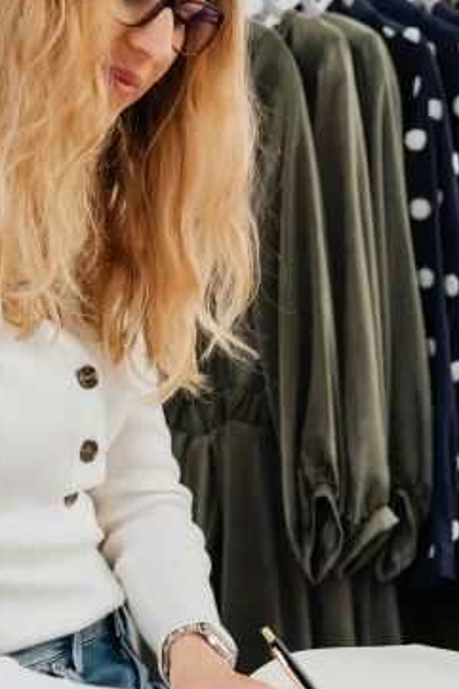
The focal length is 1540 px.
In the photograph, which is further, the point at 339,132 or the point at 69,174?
the point at 339,132

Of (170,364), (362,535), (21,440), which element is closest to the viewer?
(21,440)

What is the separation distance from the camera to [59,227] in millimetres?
1313

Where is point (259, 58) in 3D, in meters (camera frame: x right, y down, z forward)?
(0.04, -0.36, 1.95)

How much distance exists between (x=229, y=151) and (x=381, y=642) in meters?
0.76

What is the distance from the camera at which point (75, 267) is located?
1468mm

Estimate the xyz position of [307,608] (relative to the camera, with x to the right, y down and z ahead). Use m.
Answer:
(0.10, 0.34, 1.97)

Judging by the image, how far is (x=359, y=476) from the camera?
1.88m

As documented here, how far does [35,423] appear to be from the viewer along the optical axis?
1290 mm

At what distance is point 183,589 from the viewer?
1.45 metres

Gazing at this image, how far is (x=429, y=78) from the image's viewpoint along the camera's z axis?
1.97 m

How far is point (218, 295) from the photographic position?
1.64 meters

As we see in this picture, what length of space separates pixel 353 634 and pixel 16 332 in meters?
0.83

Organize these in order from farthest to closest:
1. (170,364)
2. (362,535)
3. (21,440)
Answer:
(362,535), (170,364), (21,440)

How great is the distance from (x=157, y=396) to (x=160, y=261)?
0.14 m

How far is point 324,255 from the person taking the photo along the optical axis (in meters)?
1.89

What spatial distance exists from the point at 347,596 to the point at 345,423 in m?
0.23

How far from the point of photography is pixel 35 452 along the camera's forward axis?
130 centimetres

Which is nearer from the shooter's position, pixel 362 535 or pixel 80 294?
pixel 80 294

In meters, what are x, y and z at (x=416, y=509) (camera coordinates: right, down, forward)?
(0.23, 0.21, 1.93)

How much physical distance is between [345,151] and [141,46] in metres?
0.59

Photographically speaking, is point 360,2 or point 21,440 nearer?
point 21,440

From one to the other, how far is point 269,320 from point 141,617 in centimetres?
59
